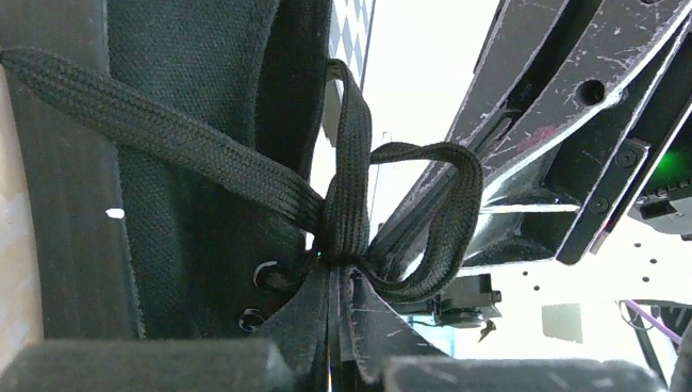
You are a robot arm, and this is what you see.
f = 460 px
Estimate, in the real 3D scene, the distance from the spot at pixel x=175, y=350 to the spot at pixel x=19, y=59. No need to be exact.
Around 9 cm.

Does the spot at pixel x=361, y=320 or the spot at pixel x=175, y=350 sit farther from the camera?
The spot at pixel x=361, y=320.

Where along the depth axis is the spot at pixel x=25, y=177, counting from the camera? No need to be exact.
Around 11 cm.

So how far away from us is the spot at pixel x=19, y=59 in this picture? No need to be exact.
Around 9 cm.

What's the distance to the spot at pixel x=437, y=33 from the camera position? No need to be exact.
Around 68 cm.

